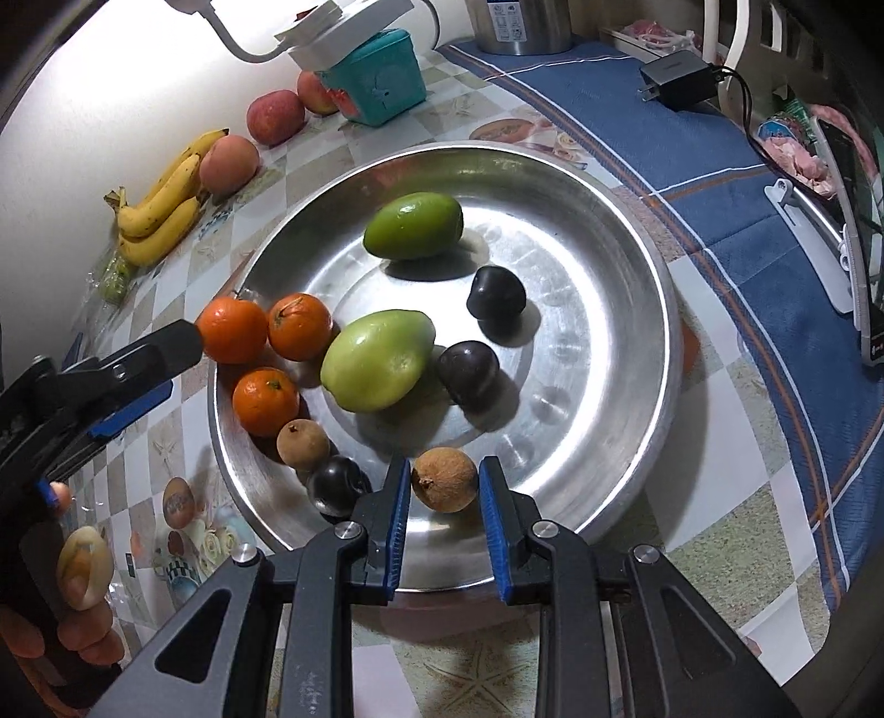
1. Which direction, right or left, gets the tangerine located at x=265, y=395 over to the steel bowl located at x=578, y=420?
Right
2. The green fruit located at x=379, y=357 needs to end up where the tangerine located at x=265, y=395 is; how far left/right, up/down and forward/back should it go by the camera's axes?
6.0 cm to the left, 1.6 cm down, 1.5 cm forward
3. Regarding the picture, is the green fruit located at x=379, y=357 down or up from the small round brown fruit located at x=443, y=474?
Up
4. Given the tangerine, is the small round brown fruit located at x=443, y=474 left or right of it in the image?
Right
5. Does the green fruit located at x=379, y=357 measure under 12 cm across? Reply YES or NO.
YES
